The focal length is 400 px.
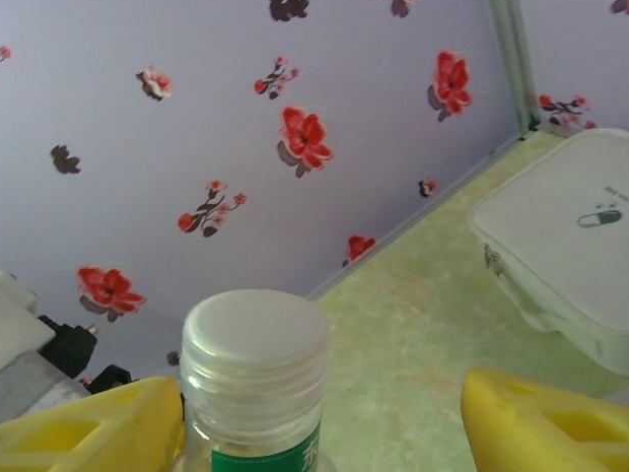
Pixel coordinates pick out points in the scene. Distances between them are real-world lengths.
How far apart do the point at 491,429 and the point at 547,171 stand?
0.517 m

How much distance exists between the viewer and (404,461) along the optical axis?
0.453 meters

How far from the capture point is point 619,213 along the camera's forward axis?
1.385ft

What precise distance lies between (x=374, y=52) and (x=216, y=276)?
454mm

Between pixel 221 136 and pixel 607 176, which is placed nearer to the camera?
pixel 607 176

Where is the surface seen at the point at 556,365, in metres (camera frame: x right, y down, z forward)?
(0.272, 0.146, 0.440)

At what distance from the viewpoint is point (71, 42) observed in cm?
47.7

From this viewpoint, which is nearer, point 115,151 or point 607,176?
point 607,176

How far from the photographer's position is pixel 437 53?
642mm

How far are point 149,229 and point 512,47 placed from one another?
2.185 ft

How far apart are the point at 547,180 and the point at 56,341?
1.771 ft

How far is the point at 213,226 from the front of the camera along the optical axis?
65.4 cm

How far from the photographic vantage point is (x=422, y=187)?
762 mm

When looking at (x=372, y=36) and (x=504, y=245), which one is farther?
(x=372, y=36)

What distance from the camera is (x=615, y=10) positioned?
500mm

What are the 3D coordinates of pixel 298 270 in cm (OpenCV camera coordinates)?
(-3.0, 6.6, 75.6)

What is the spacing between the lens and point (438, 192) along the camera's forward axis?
781 millimetres

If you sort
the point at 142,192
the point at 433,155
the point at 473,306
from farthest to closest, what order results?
the point at 433,155, the point at 142,192, the point at 473,306

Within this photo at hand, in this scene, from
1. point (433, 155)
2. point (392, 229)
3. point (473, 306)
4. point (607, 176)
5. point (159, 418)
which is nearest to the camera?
point (159, 418)

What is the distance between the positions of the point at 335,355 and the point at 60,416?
1.819ft

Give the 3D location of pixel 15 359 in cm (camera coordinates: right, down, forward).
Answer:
(-8.4, 3.5, 11.0)

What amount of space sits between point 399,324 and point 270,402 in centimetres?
51.1

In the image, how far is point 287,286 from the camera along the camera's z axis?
764 millimetres
